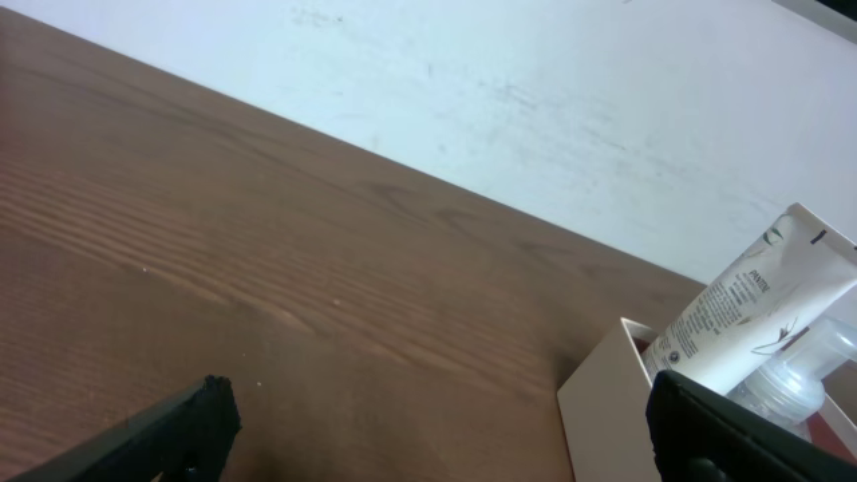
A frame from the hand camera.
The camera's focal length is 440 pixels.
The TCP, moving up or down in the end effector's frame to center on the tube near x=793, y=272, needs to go 41 mm down.
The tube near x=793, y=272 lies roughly 230 mm from the fingertips.
